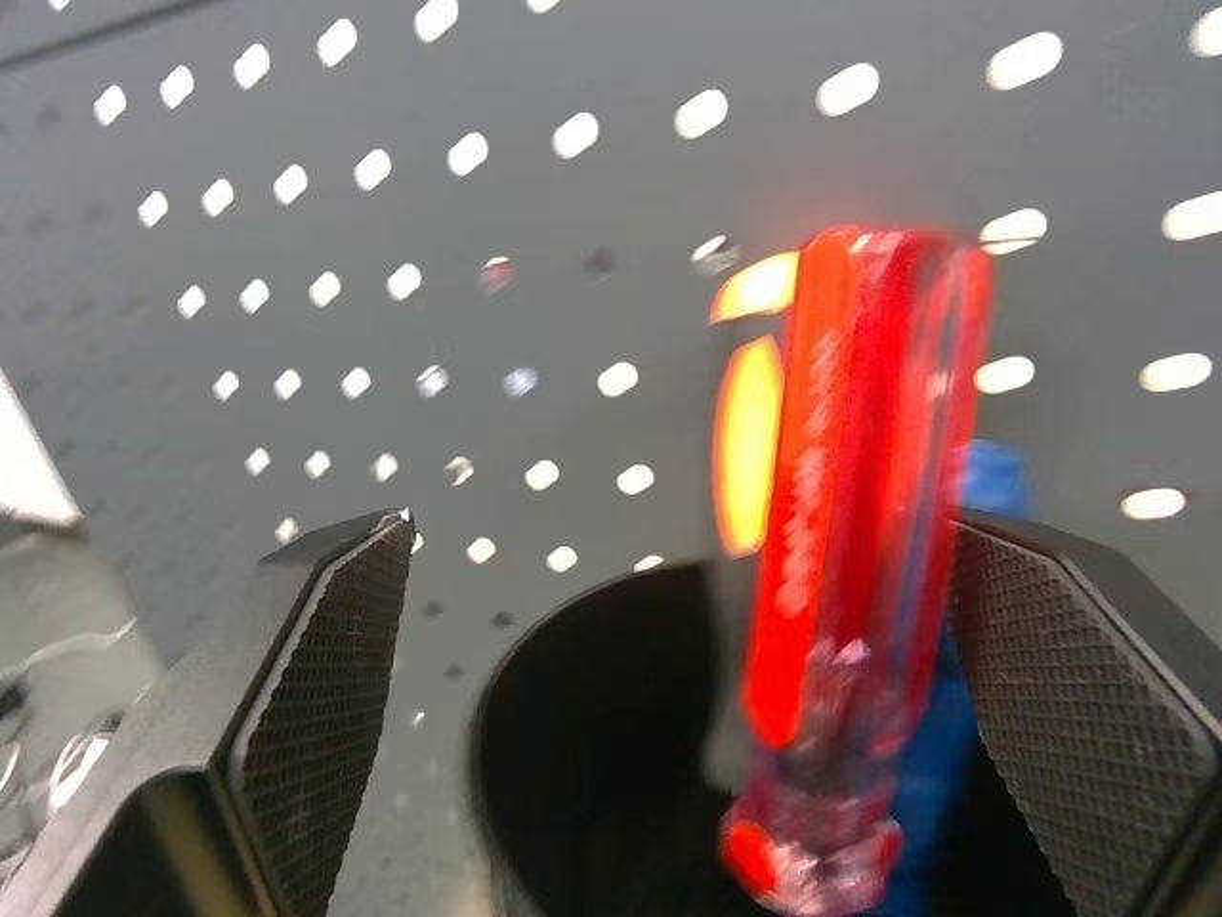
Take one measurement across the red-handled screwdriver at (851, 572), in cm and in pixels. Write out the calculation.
Actual span: about 2.2 cm
Edge pixels: (759, 560), (948, 586)
Span in pixels = sqrt((948 - 759)^2 + (586 - 560)^2) = 191 px
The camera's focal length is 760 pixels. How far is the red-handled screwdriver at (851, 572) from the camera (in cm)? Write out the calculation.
Distance from the camera = focal length * actual span / span in pixels = 760 * 2.2 / 191 = 8.8 cm
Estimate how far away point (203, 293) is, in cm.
18.0
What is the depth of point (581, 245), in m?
0.141
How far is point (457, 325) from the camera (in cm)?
15.8
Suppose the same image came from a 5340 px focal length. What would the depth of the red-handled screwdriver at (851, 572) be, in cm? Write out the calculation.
Distance from the camera = focal length * actual span / span in pixels = 5340 * 2.2 / 191 = 61.5 cm
